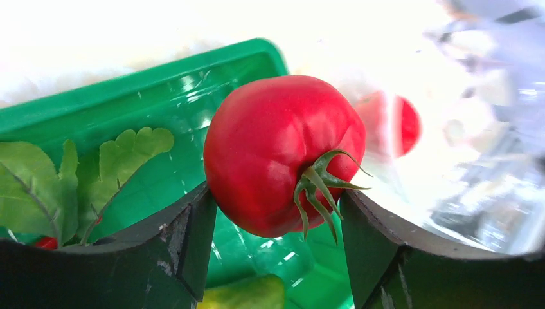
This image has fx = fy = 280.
Question: Check whether the red tomato sits less than 0.08 meters away from the jaw tips.
1. Yes
2. No
Answer: 1

Question: Find: distance between gripper tips and the leaf.
1. 0.072 meters
2. 0.124 meters
Answer: 2

